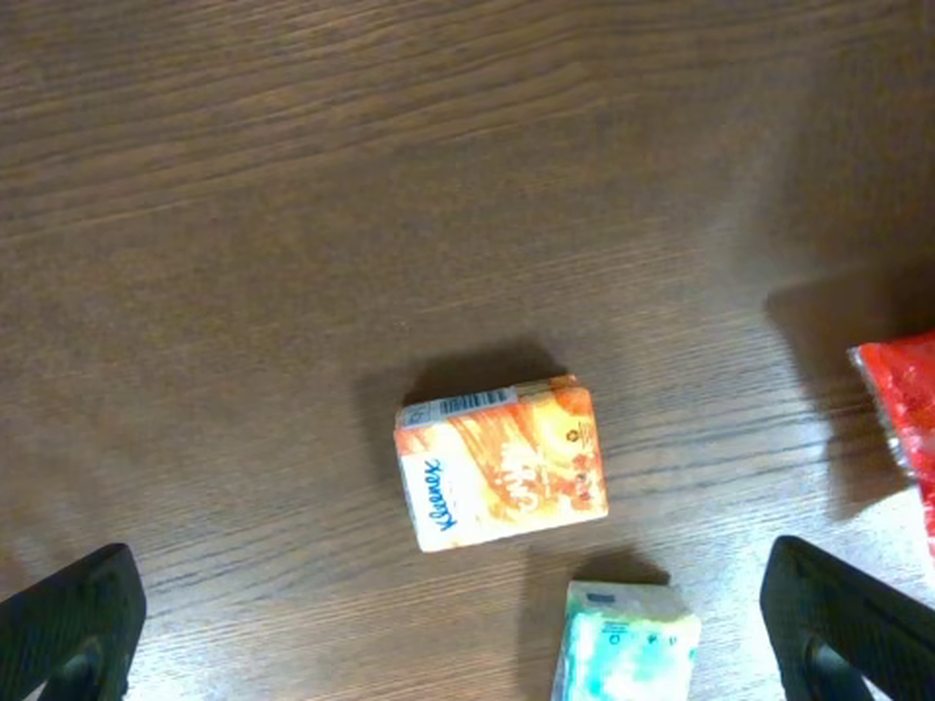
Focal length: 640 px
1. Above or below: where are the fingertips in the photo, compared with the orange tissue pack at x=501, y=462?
below
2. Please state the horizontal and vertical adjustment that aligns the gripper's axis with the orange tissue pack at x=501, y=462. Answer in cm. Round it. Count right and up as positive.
(2, -7)
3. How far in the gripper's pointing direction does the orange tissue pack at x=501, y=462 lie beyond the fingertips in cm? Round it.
13
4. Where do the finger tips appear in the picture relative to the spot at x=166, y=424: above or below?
below
